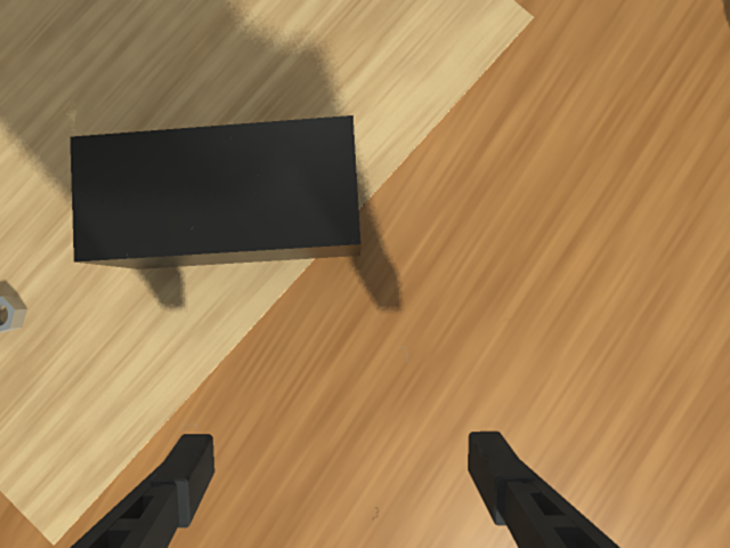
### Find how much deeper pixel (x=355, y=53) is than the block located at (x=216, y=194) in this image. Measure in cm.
4.4

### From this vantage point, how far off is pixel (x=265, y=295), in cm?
17.6

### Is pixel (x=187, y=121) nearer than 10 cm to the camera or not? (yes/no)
No

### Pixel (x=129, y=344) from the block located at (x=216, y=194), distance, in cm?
7.9

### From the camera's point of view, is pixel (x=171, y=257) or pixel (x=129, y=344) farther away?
pixel (x=129, y=344)

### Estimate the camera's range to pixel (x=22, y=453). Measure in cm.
17.2

